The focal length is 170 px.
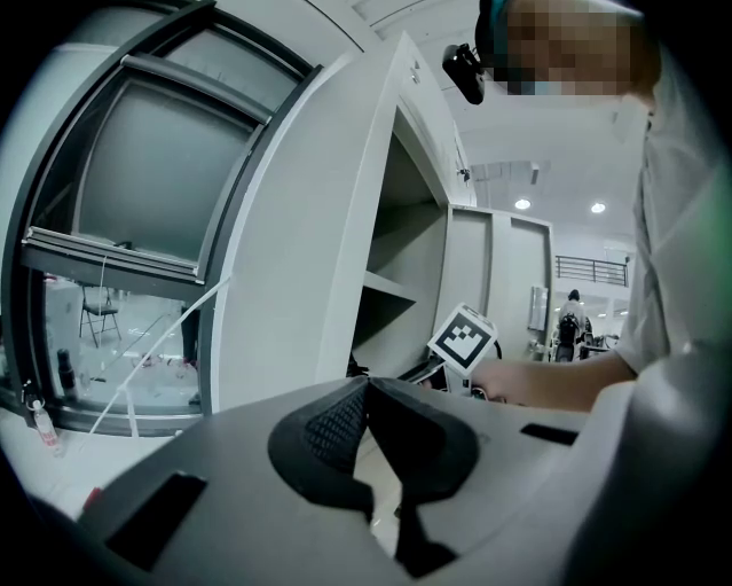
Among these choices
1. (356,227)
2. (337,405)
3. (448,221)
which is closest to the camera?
(337,405)

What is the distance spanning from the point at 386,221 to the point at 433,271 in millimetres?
199

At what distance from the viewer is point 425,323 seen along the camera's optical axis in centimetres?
36.1

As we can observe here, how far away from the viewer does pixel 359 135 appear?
0.130m

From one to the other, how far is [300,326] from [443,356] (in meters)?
0.170

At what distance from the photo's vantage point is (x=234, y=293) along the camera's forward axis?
1.005 feet

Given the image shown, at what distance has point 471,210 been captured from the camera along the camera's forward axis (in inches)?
12.76

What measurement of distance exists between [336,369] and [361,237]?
103mm

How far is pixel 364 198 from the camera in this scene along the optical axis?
12.8 centimetres

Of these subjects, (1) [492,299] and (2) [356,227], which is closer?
(2) [356,227]

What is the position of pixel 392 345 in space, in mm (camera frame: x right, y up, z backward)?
(63, -126, -399)

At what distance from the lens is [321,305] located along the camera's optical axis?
117 mm

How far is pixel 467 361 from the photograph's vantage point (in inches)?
7.16

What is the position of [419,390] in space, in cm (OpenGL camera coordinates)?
(3.0, -5.5, -8.8)

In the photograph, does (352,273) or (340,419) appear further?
(352,273)

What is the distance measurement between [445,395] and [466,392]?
0.148 meters

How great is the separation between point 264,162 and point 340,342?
863mm

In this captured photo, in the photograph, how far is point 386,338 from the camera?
41.0cm

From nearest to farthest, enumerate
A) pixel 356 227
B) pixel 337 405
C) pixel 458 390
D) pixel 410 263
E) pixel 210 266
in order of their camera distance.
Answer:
pixel 337 405 < pixel 356 227 < pixel 458 390 < pixel 410 263 < pixel 210 266

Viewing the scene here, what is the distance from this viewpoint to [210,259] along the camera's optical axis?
0.504m

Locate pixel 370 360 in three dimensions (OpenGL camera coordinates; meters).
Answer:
(0.012, -0.174, -0.428)

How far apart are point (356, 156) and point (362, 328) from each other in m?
0.395

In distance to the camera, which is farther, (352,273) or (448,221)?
(448,221)
